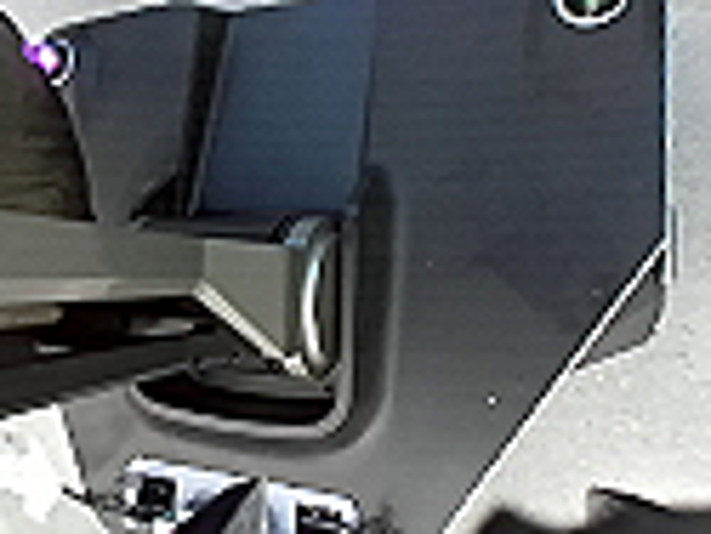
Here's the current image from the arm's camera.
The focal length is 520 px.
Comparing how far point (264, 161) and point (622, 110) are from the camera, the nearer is point (622, 110).
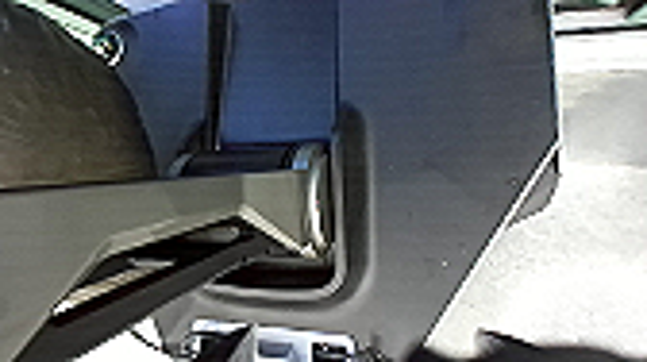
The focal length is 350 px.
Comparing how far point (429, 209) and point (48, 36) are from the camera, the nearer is point (48, 36).
